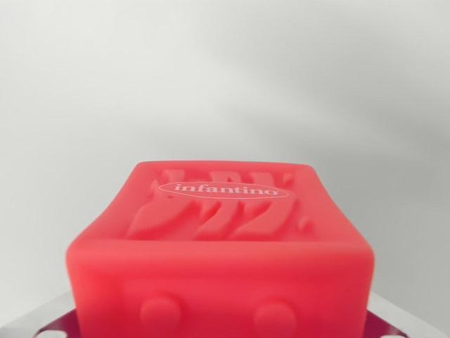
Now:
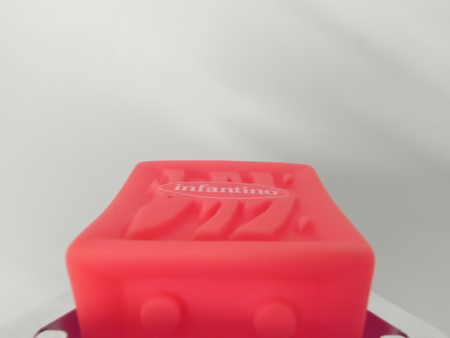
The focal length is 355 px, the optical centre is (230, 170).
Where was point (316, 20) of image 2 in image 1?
[409, 132]
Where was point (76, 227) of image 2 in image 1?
hidden
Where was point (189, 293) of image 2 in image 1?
moved
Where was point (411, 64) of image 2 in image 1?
out of view
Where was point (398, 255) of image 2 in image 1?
out of view
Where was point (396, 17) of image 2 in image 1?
out of view
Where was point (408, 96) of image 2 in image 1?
out of view
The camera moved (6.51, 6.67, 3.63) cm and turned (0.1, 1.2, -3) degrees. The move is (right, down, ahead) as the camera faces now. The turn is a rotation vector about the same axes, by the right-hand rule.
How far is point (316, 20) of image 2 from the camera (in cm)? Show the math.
Match in image 1: (409, 132)
Lens distortion: small
With the camera's turn undone = (409, 132) rotated by (-0.1, -1.2, 3) degrees = (401, 142)
Disparity in y = 142 − 20 = 122 px
Pixels from centre = 142 − 170 = -28 px
Depth = (focal length × move down − pixels from centre × move ahead) / disparity = (355 × 6.67 − (-28) × 3.63) / 122 = (2367.85 − (-101.64)) / 122 = 2469.49 / 122 = 20.2 cm
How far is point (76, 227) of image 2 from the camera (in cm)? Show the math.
Match in image 1: hidden, so can't triangulate
Depth by eye ≈ 23.7 cm
